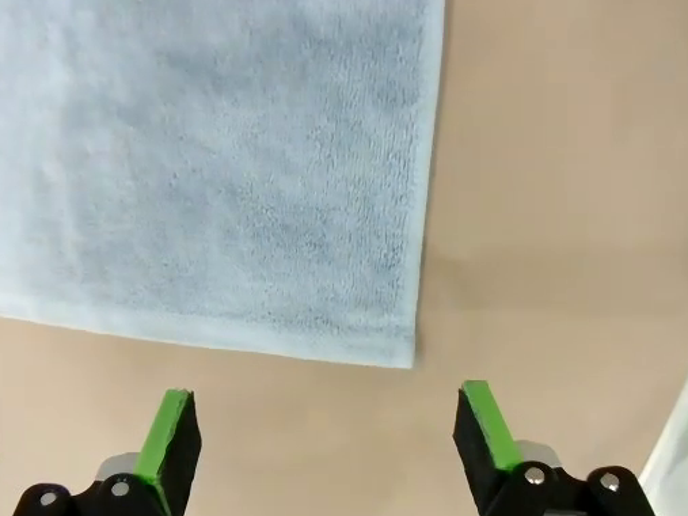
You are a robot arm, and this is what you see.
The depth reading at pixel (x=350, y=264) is 22.2 cm.
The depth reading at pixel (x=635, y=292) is 20.8 cm.
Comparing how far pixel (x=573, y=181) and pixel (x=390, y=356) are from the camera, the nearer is pixel (x=573, y=181).
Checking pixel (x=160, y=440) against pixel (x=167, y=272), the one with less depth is pixel (x=160, y=440).
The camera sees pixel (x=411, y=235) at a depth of 21.3 cm.
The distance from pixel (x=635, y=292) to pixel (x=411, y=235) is 11.4 cm.
